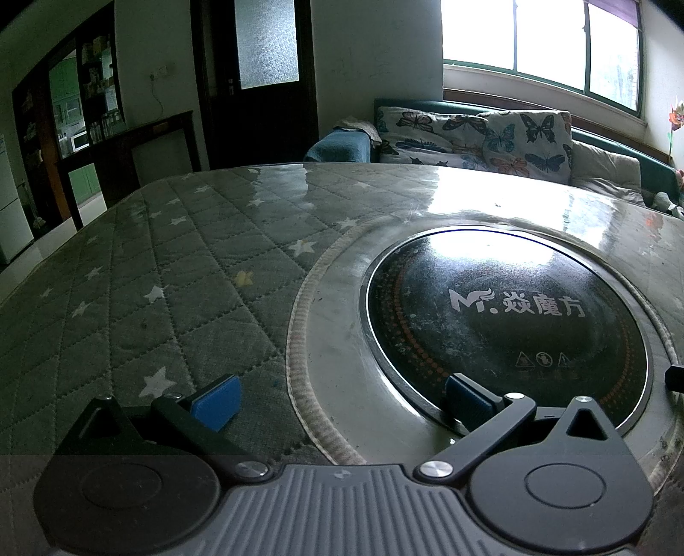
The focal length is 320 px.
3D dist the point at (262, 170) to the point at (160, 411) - 49 centimetres
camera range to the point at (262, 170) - 49 centimetres
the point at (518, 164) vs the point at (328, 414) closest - the point at (328, 414)
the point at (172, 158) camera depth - 205 centimetres
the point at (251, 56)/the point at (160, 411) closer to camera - the point at (160, 411)
